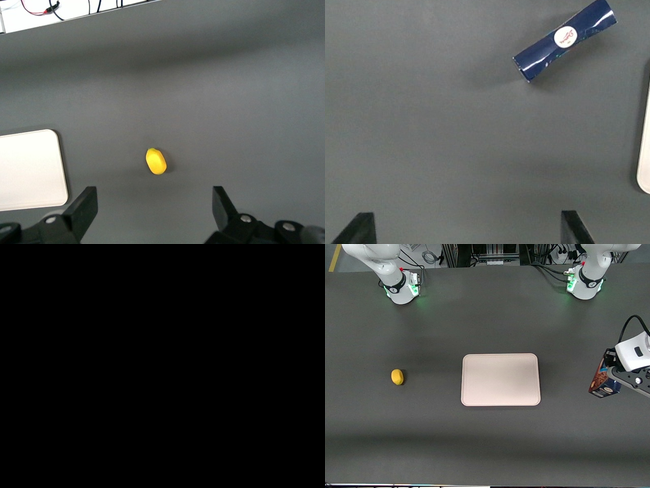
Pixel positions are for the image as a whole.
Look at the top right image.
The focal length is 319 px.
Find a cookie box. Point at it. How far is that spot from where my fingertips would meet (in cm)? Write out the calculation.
Where the fingertips would meet: at (465, 211), depth ≈ 16.3 cm
Cookie box: at (567, 39), depth ≈ 47.9 cm
Ahead = object depth - fingertip depth = 47.9 - 16.3 = 31.6 cm
Right of the fingertips ≈ 13.0 cm
Down from the fingertips ≈ -16.0 cm
Straight-line distance = √(ahead² + right² + down²) = √(31.6² + 13.0² + (-16.0)²) = 37.7 cm
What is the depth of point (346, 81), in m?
0.572
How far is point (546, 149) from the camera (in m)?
0.587
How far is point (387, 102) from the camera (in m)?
0.579
